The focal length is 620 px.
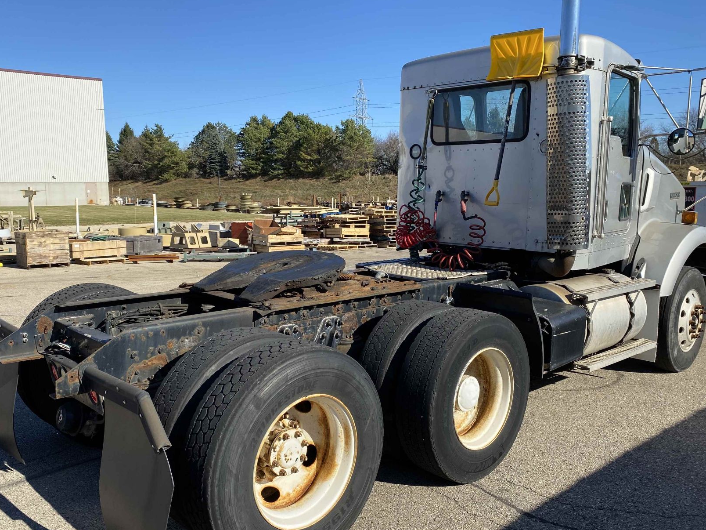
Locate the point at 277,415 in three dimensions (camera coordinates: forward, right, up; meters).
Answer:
(2.76, -0.34, -0.68)

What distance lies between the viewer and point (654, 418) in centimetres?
508

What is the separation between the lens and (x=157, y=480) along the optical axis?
7.73 ft

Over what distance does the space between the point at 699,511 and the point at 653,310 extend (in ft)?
9.09

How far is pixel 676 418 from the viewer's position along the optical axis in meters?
5.09

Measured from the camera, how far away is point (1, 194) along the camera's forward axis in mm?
46702

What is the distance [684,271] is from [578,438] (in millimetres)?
2747

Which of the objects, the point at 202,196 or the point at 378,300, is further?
the point at 202,196

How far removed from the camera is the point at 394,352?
3790 millimetres

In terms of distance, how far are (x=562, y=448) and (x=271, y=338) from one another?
252cm

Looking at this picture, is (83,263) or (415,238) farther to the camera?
(83,263)

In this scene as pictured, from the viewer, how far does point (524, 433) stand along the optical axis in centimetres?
474

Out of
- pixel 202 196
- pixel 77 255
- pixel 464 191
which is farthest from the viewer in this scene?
pixel 202 196

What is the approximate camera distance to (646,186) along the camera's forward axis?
6370 millimetres

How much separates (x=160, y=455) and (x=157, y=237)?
15724 millimetres

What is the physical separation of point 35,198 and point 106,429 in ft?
172

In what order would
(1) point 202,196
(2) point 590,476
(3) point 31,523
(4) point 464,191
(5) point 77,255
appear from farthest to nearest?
(1) point 202,196 > (5) point 77,255 > (4) point 464,191 > (2) point 590,476 > (3) point 31,523

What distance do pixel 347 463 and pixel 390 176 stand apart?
201 feet

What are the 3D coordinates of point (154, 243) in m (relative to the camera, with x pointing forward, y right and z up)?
(17.05, -5.55, 0.59)

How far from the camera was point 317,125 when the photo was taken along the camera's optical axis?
74.0 metres

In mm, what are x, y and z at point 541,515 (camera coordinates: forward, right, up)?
(3486, 1062, -1416)

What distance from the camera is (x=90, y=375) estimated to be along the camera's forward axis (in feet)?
8.99
